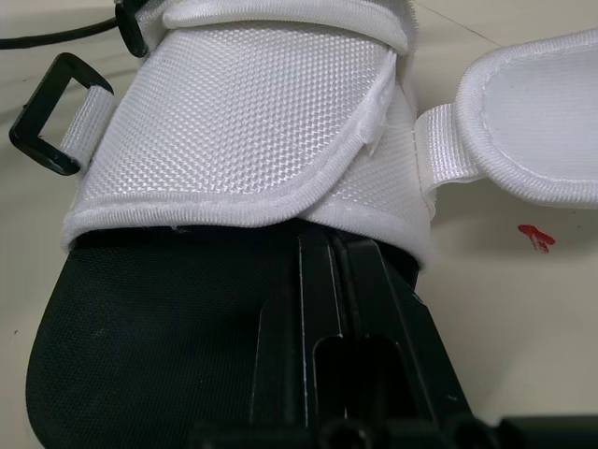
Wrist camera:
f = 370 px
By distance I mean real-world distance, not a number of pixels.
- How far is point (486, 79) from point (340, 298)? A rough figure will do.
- Straight line: 0.07 metres.
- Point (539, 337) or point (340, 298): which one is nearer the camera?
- The nearer one is point (340, 298).
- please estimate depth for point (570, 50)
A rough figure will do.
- It's 0.09 metres away.
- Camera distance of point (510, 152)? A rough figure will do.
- Roughly 0.08 metres from the viewpoint.
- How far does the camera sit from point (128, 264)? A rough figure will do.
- Close to 0.10 metres.
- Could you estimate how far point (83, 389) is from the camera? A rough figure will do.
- 0.08 metres from the camera.
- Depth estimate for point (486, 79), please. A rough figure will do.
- Roughly 0.09 metres from the viewpoint.
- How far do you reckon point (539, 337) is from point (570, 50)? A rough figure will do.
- My estimate is 0.08 metres.
